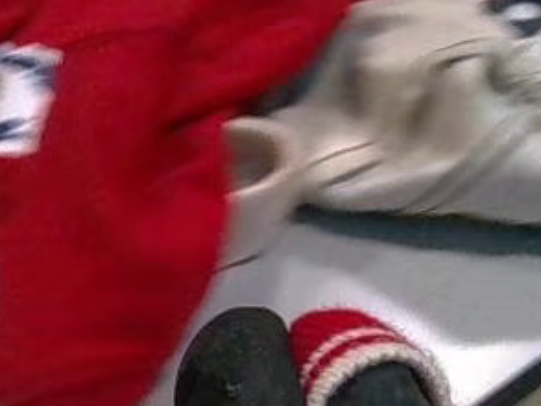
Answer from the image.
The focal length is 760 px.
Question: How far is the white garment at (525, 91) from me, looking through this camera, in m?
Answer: roughly 0.282 m

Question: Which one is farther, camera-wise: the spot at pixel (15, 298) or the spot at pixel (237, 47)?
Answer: the spot at pixel (237, 47)

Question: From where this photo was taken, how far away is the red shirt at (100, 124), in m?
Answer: roughly 0.233 m

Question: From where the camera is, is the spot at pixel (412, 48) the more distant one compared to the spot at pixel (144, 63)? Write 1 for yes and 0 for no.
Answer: 1

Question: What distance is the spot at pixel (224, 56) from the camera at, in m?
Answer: roughly 0.290 m

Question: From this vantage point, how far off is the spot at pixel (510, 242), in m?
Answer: roughly 0.285 m

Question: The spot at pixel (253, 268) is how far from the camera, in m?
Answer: roughly 0.276 m

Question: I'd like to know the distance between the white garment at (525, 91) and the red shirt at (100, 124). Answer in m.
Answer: roughly 0.153 m

